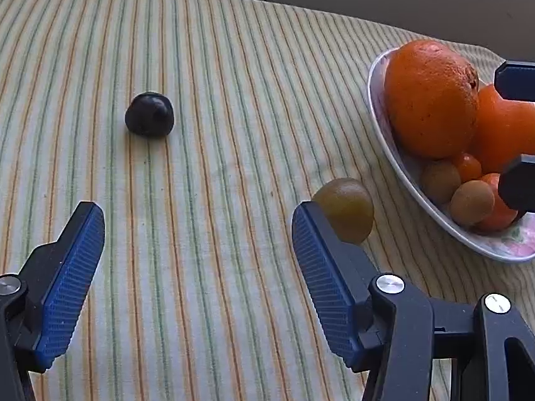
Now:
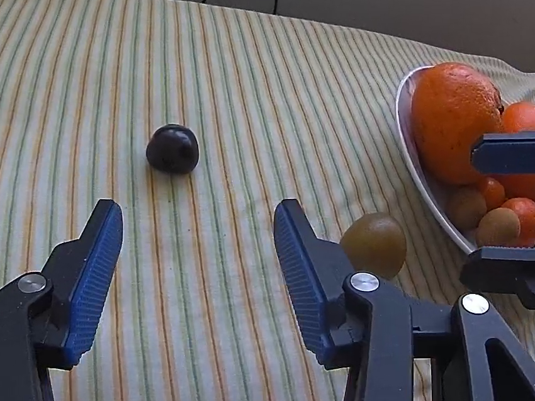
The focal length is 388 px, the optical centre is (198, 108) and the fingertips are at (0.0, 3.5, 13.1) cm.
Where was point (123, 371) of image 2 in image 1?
[92, 318]
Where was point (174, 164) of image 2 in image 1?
[150, 128]
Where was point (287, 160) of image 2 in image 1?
[261, 131]
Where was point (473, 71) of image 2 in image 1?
[445, 48]
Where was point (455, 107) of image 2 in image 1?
[424, 80]
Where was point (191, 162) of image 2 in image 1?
[165, 126]
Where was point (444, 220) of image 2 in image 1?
[418, 195]
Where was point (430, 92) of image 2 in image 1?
[401, 66]
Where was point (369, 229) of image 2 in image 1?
[336, 193]
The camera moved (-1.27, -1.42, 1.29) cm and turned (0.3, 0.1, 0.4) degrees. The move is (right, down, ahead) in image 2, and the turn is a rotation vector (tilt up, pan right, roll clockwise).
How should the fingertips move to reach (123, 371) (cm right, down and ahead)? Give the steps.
In image 1: (92, 318)
Lens distortion: too large to triangulate
Depth ≈ 11.5 cm
Right of the camera ≈ -2.7 cm
Down from the camera ≈ 9.5 cm
From the fingertips = (right, down, depth) - fingertips = (-2.7, 9.5, 11.5) - (0.0, 3.5, 13.1) = (-2.7, 6.0, -1.6) cm
Between the fingers? no
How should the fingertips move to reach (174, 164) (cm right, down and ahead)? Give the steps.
In image 1: (150, 128)
Lens distortion: small
Without the rotation = (150, 128) rotated by (-0.3, -0.1, -0.4) degrees = (149, 130)
Parallax in y = 130 - 164 = -34 px
Pixels from centre = 130 - 108 = 22 px
Depth = (focal length · move down - pixels from centre · move ahead) / parallax = (388 · (-1.42) - 22 · 1.29) / (-34) = (-550.96 - 28.38) / (-34) = -579.34 / (-34) = 17.0 cm
Right of the camera = (x - centre x) · depth / focal length = (174 - 198) · 17.0 / 388 = -1.1 cm
Down from the camera = (y - centre y) · depth / focal length = (164 - 108) · 17.0 / 388 = 2.5 cm
From the fingertips = (right, down, depth) - fingertips = (-1.1, 2.5, 17.0) - (0.0, 3.5, 13.1) = (-1.1, -1.0, 3.9) cm
Between the fingers? no
